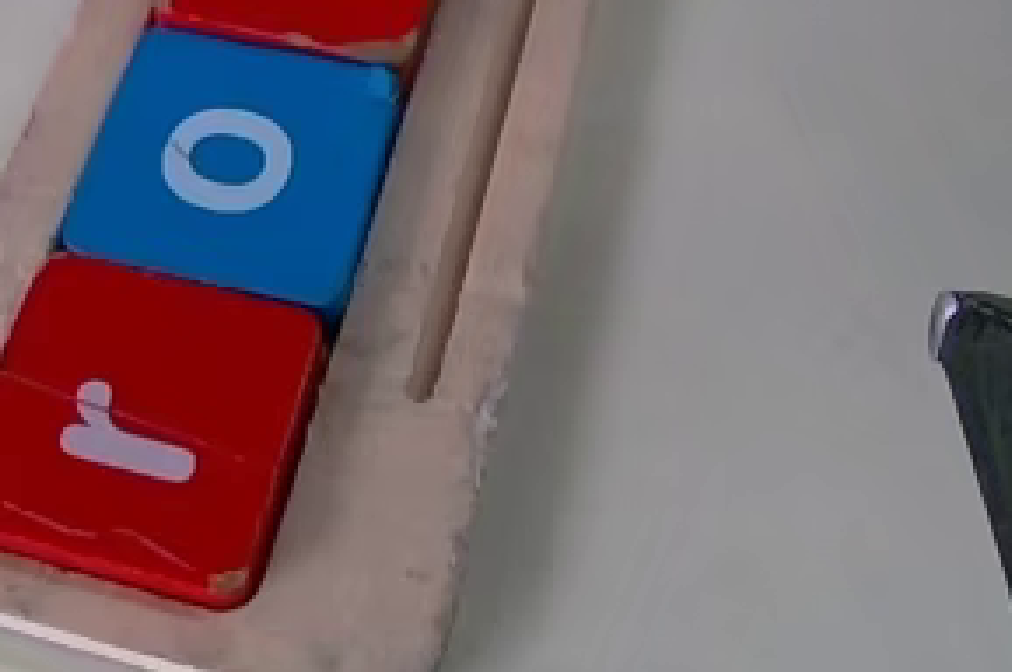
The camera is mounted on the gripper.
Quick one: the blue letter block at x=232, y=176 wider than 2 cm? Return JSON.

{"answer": true}

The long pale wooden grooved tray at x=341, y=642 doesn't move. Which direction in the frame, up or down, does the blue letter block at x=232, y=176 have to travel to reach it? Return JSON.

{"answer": "down"}

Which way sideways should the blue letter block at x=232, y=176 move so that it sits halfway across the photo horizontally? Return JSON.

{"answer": "right"}

